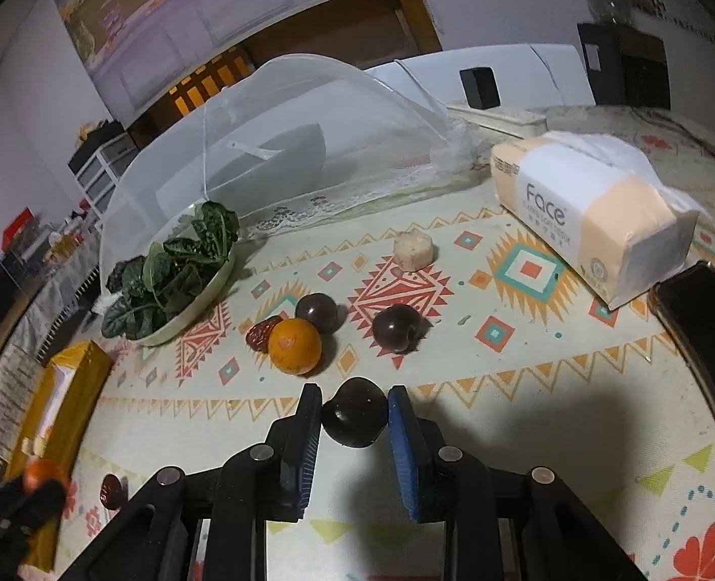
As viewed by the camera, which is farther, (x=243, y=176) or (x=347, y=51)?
(x=347, y=51)

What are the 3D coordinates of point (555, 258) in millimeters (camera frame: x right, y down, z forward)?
(134, -24, 179)

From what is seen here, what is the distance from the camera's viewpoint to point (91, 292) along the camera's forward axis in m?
1.370

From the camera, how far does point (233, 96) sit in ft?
1.157

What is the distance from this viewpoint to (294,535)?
0.113 meters

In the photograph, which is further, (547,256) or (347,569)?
(547,256)

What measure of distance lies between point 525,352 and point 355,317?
0.112m

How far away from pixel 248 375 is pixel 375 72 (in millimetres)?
754

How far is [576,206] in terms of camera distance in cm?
13.3

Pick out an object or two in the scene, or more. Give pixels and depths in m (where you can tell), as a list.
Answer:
- red date [261,333]: 0.205 m
- pale chunk [412,250]: 0.212 m
- tissue pack [588,212]: 0.125 m
- dark plum [354,413]: 0.111 m
- mesh food cover [274,131]

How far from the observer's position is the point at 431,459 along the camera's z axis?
7.3 centimetres

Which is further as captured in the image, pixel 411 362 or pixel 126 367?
pixel 126 367

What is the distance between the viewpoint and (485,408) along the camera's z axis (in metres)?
0.131

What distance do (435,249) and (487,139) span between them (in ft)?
0.836

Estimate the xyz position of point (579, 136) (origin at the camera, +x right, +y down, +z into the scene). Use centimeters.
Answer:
(17.0, -12.2, 17.3)

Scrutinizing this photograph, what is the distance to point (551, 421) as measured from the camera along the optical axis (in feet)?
0.369

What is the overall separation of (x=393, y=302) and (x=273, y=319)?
0.275ft

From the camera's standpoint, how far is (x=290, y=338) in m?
0.171
